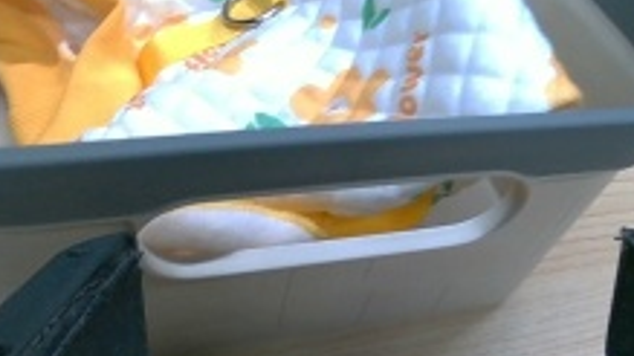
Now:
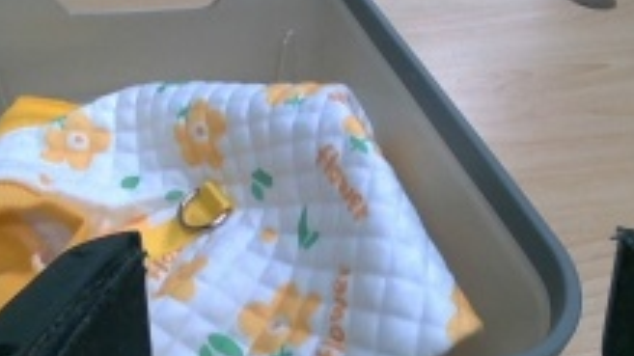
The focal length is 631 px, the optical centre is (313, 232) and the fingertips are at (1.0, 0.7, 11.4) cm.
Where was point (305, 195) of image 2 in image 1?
out of view
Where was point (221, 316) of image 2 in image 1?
[271, 96]
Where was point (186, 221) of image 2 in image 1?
[232, 16]
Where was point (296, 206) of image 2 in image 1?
out of view
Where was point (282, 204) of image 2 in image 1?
out of view
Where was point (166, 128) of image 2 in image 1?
out of view
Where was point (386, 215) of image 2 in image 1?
out of view
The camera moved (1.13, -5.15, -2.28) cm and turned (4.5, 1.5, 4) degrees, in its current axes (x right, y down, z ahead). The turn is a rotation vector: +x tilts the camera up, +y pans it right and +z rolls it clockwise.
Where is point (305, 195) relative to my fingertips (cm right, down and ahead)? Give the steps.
Match in image 1: out of view, so can't triangulate
Estimated depth ~ 21.4 cm
Right of the camera = (x - centre x) * depth / focal length = (305 - 313) * 21.4 / 631 = -0.3 cm
Down from the camera = (y - centre y) * depth / focal length = (195 - 232) * 21.4 / 631 = -1.3 cm
From the fingertips = (right, down, depth) - fingertips = (-0.3, -1.3, 21.4) - (1.0, 0.7, 11.4) = (-1.3, -2.0, 10.0) cm
Between the fingers? no
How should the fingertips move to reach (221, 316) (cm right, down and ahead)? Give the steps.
Match in image 1: (271, 96)
Lens distortion: small
Without the rotation = (271, 96) rotated by (-4.5, -1.5, -4) degrees = (247, 151)
Parallax in y = 151 - 316 = -165 px
Pixels from centre = 151 - 232 = -81 px
Depth = (focal length * move down - pixels from centre * move ahead) / parallax = (631 * (-5.15) - (-81) * (-2.28)) / (-165) = (-3249.65 - 184.68) / (-165) = -3434.33 / (-165) = 20.8 cm
Right of the camera = (x - centre x) * depth / focal length = (221 - 313) * 20.8 / 631 = -3.0 cm
Down from the camera = (y - centre y) * depth / focal length = (316 - 232) * 20.8 / 631 = 2.8 cm
From the fingertips = (right, down, depth) - fingertips = (-3.0, 2.8, 20.8) - (1.0, 0.7, 11.4) = (-4.0, 2.1, 9.4) cm
Between the fingers? no
